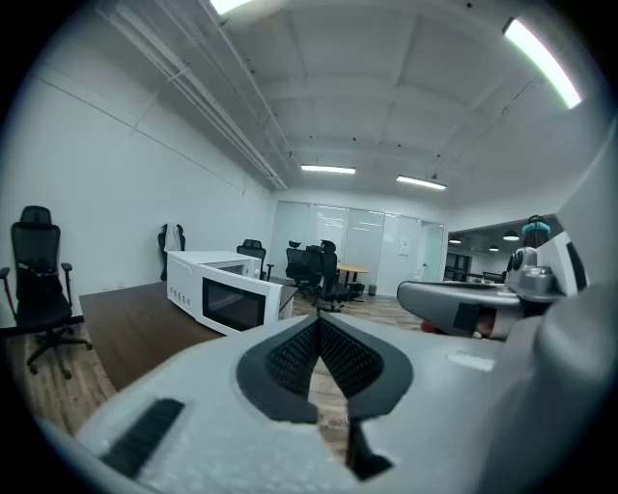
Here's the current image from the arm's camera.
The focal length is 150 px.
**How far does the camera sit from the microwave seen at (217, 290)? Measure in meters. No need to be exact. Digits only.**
0.45

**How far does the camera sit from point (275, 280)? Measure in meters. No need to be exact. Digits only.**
3.92

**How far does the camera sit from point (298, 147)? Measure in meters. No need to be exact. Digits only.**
3.16

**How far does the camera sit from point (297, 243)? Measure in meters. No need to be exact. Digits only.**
3.68

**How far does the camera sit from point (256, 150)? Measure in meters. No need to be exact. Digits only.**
2.33

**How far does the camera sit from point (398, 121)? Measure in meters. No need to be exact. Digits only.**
2.07

